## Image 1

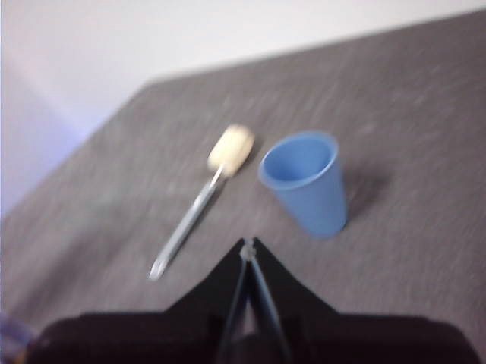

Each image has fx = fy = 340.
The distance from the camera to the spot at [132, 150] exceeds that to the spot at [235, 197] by 25.1 centimeters.
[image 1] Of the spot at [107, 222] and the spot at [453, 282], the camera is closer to the spot at [453, 282].
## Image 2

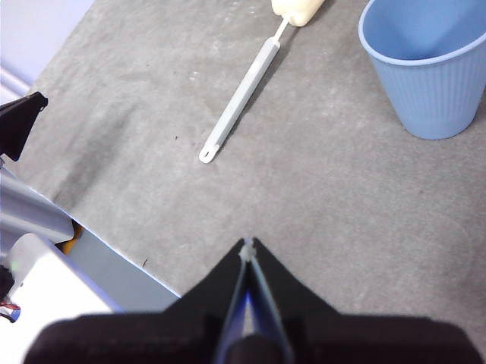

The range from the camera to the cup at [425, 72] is 20.3 centimeters.
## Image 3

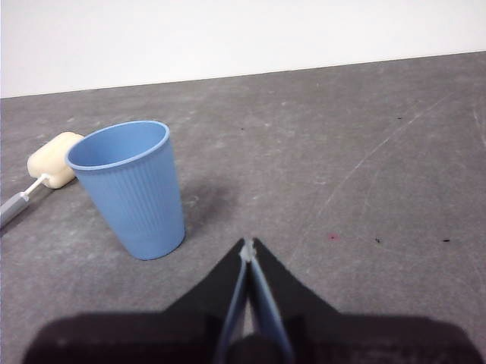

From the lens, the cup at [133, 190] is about 26.3 centimeters away.
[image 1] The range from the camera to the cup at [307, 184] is 32.4 centimeters.
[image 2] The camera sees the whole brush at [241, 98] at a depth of 38.0 centimeters.
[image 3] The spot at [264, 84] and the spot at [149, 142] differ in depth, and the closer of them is the spot at [149, 142].
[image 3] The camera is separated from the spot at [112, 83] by 81.6 centimeters.
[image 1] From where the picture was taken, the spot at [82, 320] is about 5.7 centimeters away.
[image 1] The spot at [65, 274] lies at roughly 54.1 centimeters from the camera.
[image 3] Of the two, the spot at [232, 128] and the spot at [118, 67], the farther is the spot at [118, 67].
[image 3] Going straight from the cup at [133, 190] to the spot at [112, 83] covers 64.7 centimeters.
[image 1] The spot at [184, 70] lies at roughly 99.9 centimeters from the camera.
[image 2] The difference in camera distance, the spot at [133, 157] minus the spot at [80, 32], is -26.6 centimeters.
